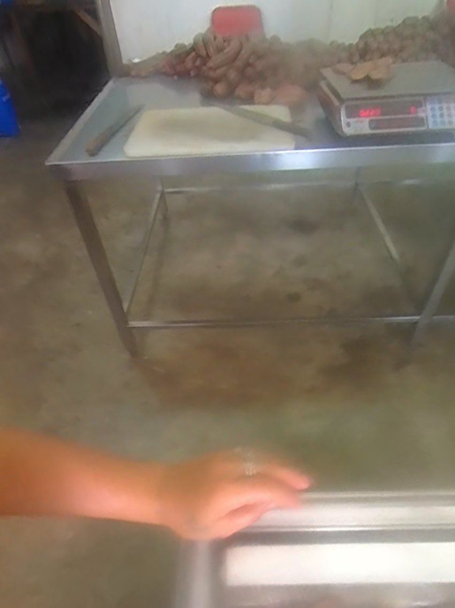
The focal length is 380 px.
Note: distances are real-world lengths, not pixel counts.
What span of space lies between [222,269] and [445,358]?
1.106 metres

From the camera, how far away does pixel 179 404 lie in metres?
1.470

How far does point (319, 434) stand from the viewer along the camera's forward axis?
128.4cm

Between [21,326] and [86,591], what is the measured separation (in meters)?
1.188

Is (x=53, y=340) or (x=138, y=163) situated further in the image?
(x=53, y=340)

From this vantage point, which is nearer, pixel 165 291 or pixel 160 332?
pixel 160 332

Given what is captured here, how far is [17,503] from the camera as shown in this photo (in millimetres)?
312

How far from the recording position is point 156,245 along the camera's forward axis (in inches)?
83.17

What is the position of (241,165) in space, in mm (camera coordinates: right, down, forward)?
(39, -393, 1085)

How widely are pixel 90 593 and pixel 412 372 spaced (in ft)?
4.226

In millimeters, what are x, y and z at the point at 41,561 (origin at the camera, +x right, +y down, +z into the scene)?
(-532, 736, 1091)

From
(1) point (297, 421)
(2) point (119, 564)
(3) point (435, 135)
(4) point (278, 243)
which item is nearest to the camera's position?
(3) point (435, 135)

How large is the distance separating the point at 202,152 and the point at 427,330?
3.878 ft

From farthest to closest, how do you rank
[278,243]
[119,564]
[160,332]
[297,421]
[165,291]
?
[278,243] → [165,291] → [160,332] → [297,421] → [119,564]

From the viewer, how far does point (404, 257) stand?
2.068m

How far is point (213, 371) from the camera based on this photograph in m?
1.546

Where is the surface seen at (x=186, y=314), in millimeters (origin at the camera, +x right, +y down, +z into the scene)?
(-195, 50, 1820)

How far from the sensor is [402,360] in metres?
1.510

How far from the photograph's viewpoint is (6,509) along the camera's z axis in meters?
0.310

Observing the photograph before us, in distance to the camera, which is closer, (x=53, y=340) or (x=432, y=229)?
(x=53, y=340)

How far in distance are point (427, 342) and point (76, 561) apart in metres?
1.455

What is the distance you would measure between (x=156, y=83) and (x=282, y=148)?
93.8cm

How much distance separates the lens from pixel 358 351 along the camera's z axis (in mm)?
1534
